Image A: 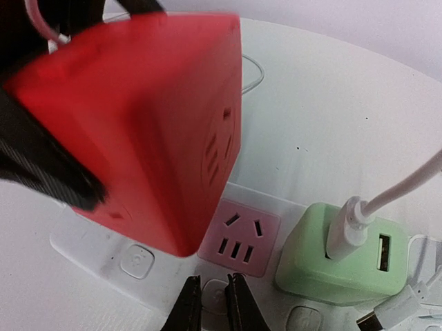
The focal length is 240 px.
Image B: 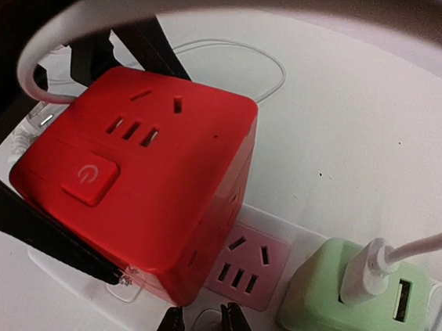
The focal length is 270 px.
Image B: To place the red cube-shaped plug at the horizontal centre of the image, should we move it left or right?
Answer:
right
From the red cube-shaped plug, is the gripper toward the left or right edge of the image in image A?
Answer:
right
